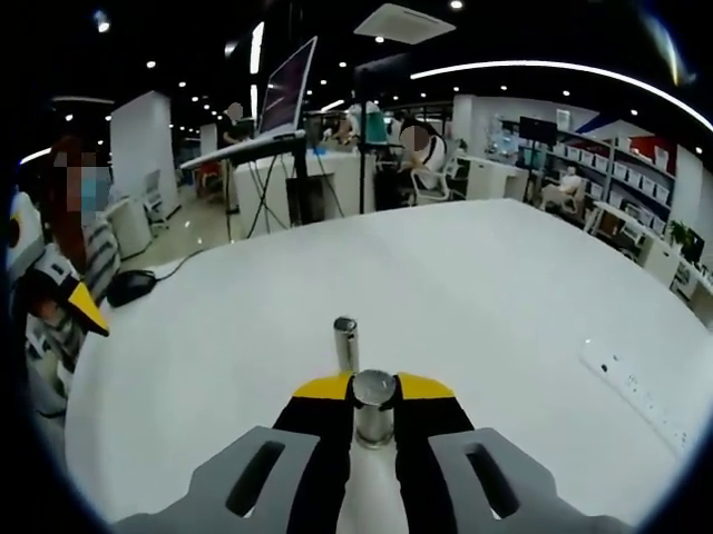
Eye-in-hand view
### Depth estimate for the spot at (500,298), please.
0.247 metres

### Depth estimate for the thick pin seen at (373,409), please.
0.092 metres

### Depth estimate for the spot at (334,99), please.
4.302 metres

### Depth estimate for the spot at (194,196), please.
3.959 metres

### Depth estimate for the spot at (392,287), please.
0.266 metres

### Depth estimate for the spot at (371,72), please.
1.283 metres

